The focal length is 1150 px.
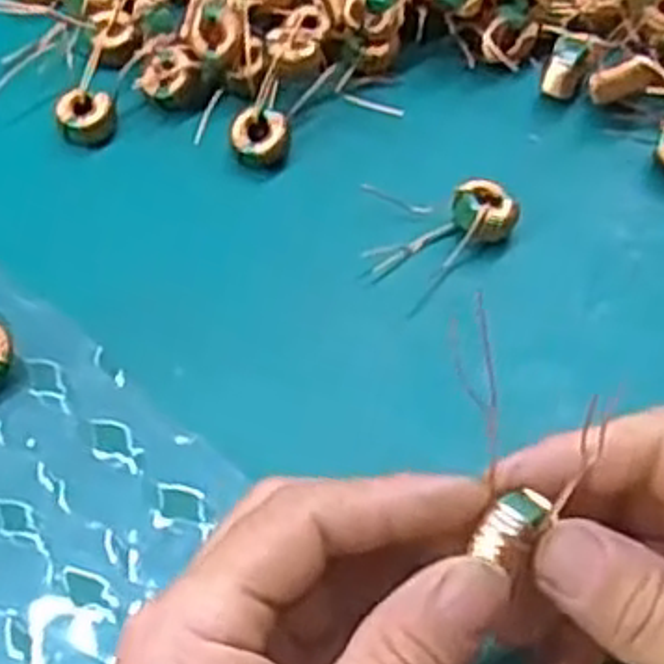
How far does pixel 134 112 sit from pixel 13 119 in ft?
0.148

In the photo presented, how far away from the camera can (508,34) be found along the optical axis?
17.59 inches

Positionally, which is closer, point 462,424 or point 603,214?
point 462,424

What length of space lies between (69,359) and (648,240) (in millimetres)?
205

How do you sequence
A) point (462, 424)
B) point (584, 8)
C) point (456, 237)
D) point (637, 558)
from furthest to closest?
point (584, 8)
point (456, 237)
point (462, 424)
point (637, 558)

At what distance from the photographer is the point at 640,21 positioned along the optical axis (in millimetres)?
451

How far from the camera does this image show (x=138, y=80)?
433mm

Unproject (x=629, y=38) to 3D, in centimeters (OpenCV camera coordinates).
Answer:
(11.2, -11.0, 44.9)

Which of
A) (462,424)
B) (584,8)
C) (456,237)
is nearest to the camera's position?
(462,424)

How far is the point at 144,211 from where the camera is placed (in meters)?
0.409

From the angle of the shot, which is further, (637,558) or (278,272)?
(278,272)

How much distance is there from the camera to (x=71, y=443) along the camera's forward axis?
354 mm

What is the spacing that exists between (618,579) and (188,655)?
100 millimetres

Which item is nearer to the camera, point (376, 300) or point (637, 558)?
point (637, 558)

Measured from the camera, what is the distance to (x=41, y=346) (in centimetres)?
36.2

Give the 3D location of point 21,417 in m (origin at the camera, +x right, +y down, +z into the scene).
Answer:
(-0.098, 0.027, 0.356)

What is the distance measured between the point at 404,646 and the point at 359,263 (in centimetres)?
17.7

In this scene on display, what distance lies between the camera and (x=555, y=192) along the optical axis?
42.3 centimetres

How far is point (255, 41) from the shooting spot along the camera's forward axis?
432mm

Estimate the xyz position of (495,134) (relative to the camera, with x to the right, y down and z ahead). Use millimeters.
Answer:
(60, -73, 435)

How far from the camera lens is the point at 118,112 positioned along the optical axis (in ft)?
1.419

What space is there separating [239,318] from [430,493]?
138 millimetres

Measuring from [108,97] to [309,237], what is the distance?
9.5cm
